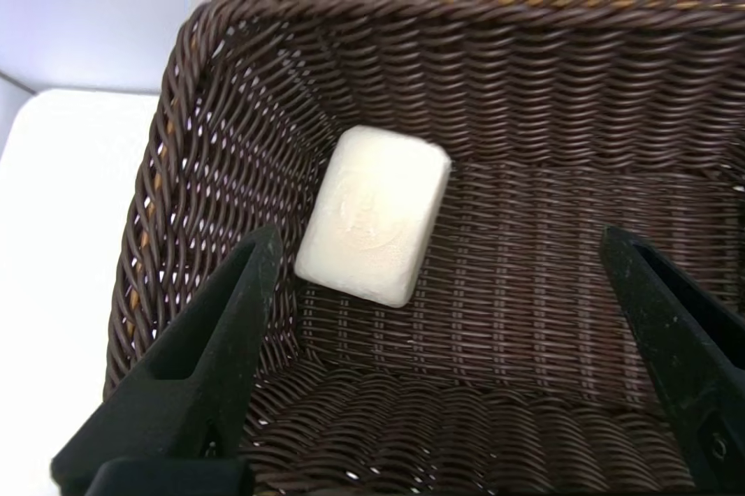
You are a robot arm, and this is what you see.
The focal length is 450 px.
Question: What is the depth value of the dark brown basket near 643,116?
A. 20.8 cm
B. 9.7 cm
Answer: A.

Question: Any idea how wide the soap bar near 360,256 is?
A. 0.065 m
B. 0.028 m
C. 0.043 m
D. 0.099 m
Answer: A.

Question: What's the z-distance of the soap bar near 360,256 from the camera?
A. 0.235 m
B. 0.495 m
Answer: A.

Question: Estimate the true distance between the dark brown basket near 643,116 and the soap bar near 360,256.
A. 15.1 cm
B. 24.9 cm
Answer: A.

